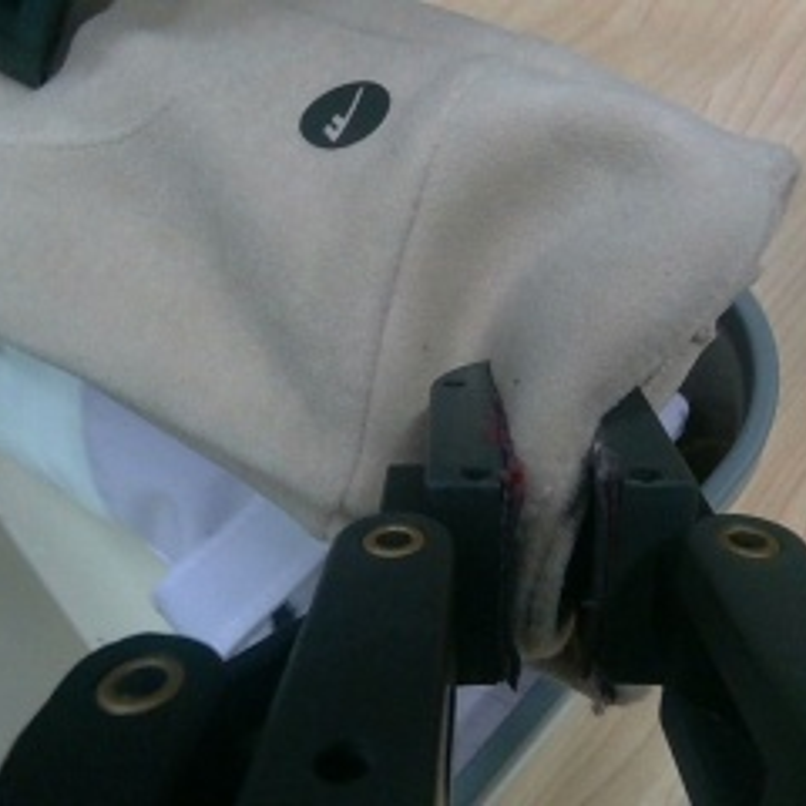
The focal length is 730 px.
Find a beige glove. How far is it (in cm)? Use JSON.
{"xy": [320, 199], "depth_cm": 12.4}
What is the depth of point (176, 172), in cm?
14.1
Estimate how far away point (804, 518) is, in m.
0.212
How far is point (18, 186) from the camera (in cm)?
14.8
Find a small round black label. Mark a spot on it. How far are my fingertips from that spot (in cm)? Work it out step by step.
Where the fingertips would meet: at (522, 452), depth ~ 11.4 cm
Small round black label: at (344, 115), depth ~ 13.4 cm
Forward = object depth - fingertip depth = 13.4 - 11.4 = 2.0 cm
Right of the fingertips ~ -3.1 cm
Down from the fingertips ~ -6.0 cm
Straight-line distance = sqrt(forward**2 + right**2 + down**2) = sqrt(2.0**2 + (-3.1)**2 + (-6.0)**2) = 7.0 cm
